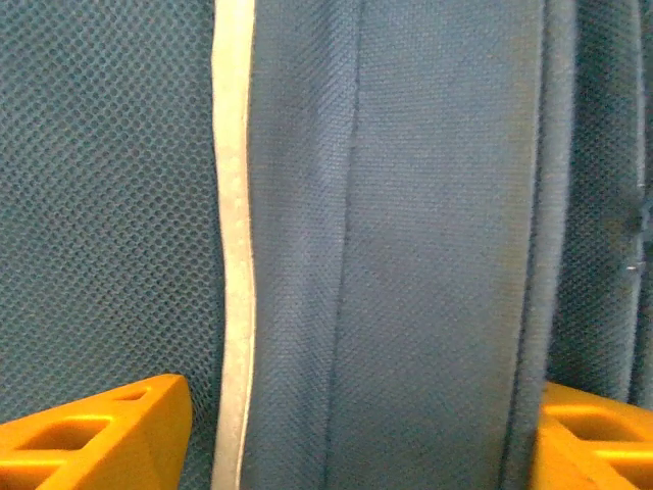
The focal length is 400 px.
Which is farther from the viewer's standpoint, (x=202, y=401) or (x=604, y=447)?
(x=202, y=401)

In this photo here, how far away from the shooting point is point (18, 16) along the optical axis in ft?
0.295

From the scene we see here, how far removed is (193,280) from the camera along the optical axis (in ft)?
0.297

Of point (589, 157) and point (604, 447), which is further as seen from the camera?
point (589, 157)

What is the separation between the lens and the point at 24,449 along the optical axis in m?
0.062

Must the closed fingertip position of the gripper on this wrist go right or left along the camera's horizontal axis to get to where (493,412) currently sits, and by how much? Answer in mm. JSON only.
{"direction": "right", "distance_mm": 33}

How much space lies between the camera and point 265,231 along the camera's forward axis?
0.273 ft

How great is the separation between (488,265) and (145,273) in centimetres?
7.5

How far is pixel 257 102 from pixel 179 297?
0.154 feet

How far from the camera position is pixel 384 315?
0.085m

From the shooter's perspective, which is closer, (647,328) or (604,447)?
(604,447)

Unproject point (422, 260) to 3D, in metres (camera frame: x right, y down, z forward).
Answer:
(0.021, 0.004, 0.082)

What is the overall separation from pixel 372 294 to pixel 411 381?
0.020 metres

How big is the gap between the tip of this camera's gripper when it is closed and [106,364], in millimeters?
53

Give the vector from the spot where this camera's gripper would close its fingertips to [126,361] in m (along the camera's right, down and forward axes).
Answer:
(-0.048, -0.006, 0.000)

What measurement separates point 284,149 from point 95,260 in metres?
0.052

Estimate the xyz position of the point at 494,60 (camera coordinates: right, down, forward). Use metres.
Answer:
(0.033, -0.035, 0.077)

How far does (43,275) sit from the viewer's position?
0.310 ft

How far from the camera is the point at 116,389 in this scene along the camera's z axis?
82 mm

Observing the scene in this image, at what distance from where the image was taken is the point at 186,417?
0.304 ft

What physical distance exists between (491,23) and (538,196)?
1.39 inches

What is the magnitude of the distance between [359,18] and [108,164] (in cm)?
6.4

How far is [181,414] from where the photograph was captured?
0.090 m

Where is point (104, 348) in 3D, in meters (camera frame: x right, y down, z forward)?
(-0.052, 0.025, 0.094)
